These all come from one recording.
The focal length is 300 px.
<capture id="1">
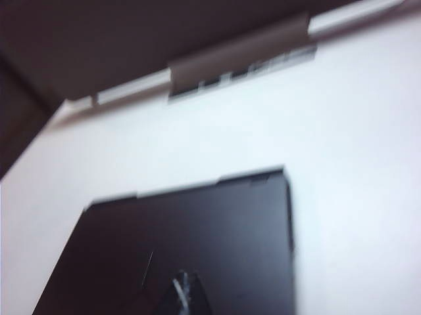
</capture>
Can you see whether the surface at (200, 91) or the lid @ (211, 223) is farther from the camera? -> the surface at (200, 91)
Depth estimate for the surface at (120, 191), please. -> roughly 22.7 inches
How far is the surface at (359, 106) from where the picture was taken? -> roughly 17.8 inches
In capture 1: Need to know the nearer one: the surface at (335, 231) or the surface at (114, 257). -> the surface at (335, 231)
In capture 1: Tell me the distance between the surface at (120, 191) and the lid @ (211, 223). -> roughly 10.1 inches
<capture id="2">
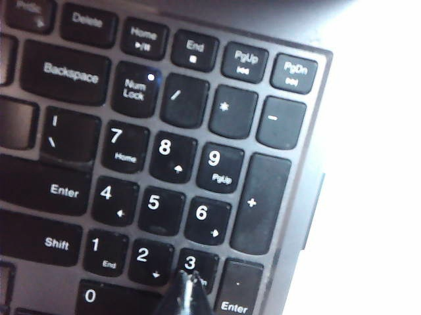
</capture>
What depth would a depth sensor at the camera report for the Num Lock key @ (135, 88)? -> roughly 3.7 inches
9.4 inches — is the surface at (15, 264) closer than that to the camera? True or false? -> true
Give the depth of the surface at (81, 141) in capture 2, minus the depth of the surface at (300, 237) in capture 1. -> -9.9 inches
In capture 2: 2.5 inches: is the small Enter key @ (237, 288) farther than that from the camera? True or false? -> true
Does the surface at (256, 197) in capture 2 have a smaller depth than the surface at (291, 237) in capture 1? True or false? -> true
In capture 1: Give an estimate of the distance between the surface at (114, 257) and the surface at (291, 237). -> roughly 10.0 inches
